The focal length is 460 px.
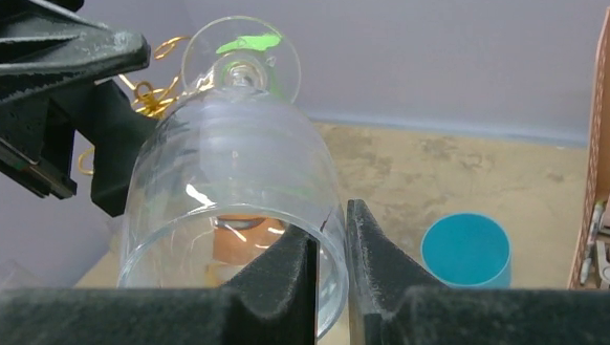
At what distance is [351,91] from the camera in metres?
0.892

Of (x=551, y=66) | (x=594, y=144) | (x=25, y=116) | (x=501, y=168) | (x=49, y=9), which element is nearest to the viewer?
(x=49, y=9)

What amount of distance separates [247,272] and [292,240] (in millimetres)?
19

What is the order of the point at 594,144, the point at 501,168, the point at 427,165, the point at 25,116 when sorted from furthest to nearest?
1. the point at 427,165
2. the point at 501,168
3. the point at 594,144
4. the point at 25,116

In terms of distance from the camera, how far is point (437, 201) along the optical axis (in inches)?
26.91

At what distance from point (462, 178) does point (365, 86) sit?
27.2 cm

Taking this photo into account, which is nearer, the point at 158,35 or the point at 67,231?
the point at 67,231

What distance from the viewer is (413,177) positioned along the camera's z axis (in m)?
0.740

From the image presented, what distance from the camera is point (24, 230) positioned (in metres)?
0.793

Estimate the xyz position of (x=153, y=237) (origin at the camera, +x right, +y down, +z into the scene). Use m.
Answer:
(-0.044, 0.019, 0.138)

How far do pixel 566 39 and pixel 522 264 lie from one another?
12.42 inches

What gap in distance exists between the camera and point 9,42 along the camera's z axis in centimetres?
20.1

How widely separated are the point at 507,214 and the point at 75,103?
1.806ft

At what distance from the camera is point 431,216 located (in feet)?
2.188

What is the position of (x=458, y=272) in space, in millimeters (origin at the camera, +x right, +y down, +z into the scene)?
(152, 98, 441)

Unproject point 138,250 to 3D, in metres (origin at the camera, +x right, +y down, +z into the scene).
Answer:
(-0.049, 0.023, 0.140)

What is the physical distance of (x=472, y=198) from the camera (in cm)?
66.5

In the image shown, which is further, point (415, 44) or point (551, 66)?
point (415, 44)

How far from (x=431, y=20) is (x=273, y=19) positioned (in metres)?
0.320

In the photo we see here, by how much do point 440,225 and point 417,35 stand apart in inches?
15.56

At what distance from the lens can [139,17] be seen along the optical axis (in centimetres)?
89.8

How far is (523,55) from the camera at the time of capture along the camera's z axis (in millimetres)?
646
